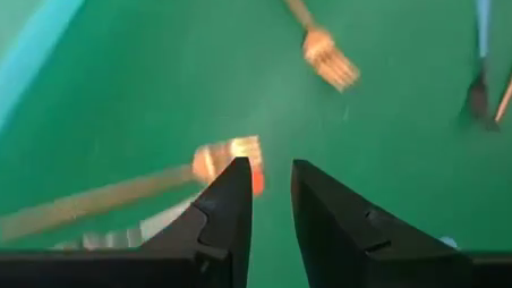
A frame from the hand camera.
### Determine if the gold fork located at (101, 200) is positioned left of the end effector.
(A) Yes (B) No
(A)

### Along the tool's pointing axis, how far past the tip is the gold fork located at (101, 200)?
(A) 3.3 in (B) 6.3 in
(B)

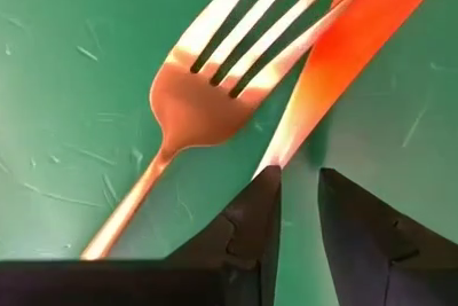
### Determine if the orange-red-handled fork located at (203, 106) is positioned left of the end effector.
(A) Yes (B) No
(A)

